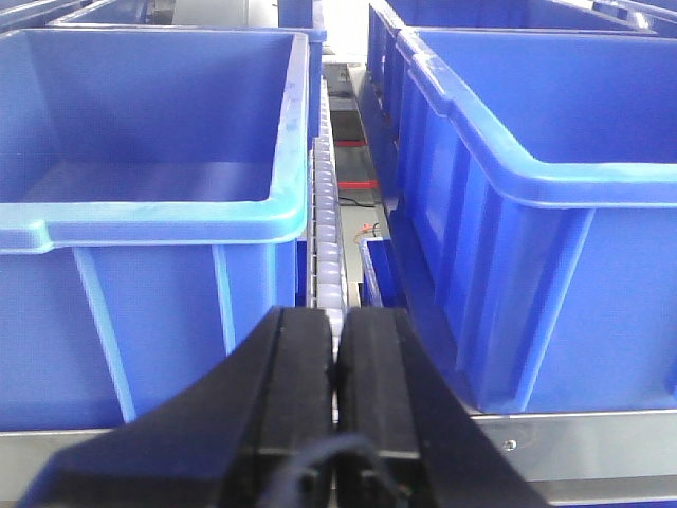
Prompt: Need depth of the roller track at (329, 227) from the camera. Answer in centimetres. A rough figure will do.
Response: 57 centimeters.

Prompt: Depth-wise, which is further back, the spot at pixel (299, 74) or the spot at pixel (213, 240)?
Response: The spot at pixel (299, 74).

Prompt: How far back from the lens is the spot at pixel (348, 490), in centimetres? A rough figure will do.
Response: 8 centimeters.

Prompt: What's the distance to the spot at pixel (86, 104) from the camera position, in centimetres? A rough figure will do.
Response: 64 centimeters.

Prompt: is the spot at pixel (135, 94) more distant from the lens than the spot at pixel (25, 420)
(Y/N)
Response: Y.

Prompt: Estimate how far from the lens the spot at pixel (161, 163) is. Answer in centimetres. A rough figure will do.
Response: 68 centimeters.

